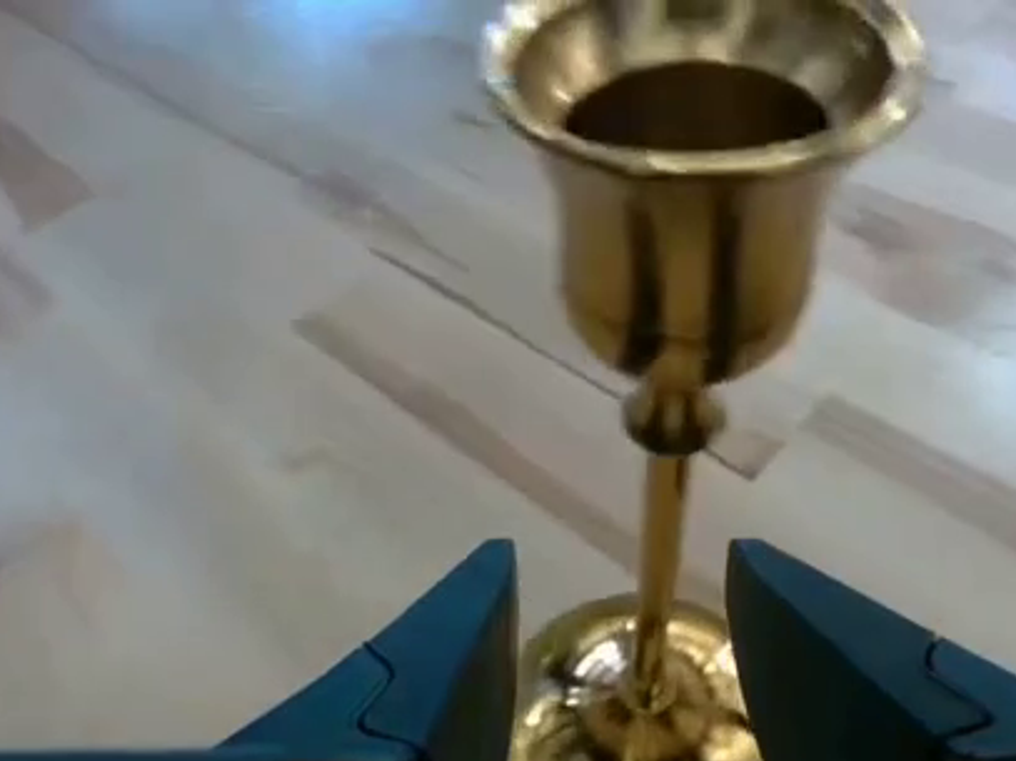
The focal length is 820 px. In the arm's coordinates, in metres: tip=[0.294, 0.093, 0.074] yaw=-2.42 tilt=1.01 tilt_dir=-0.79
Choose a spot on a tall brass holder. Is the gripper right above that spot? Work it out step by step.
Tall brass holder: at (675, 198)
Where the gripper would land: (650, 749)
Error right in the image: about 0.005 m
Error up in the image: about 0.009 m
Image right, in the arm's axes = (cos(yaw), sin(yaw)) = (cos(-2.42), sin(-2.42)) = (-0.751, -0.661)
Image up, in the arm's axes = (-sin(yaw), cos(yaw)) = (0.661, -0.751)
Move = error right * image right + error up * image up = 0.005 * (-0.751, -0.661) + 0.009 * (0.661, -0.751) = (0.002, -0.010) m
Target = tip + move = (0.294, 0.093) + (0.002, -0.010) = (0.296, 0.083) m
Length of the move = sqrt(0.002^2 + (-0.010)^2) = 0.010 m
Lined up (within 0.02 m)? 0.010 < 0.02, so yes
